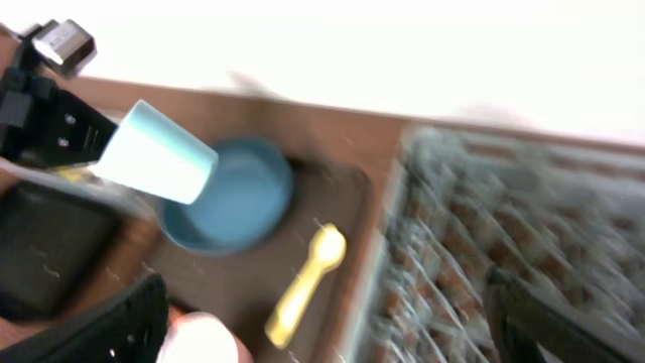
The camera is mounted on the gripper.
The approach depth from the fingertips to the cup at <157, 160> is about 8.0 in.
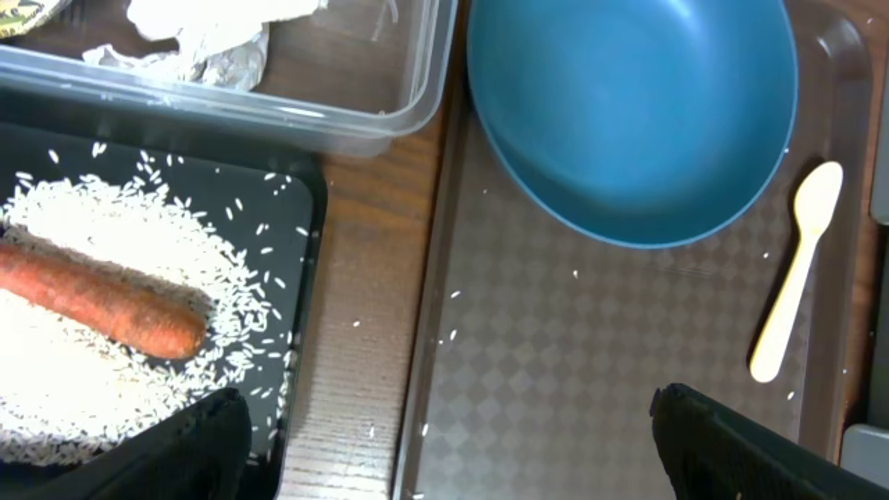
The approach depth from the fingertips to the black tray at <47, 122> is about 6.3 in.
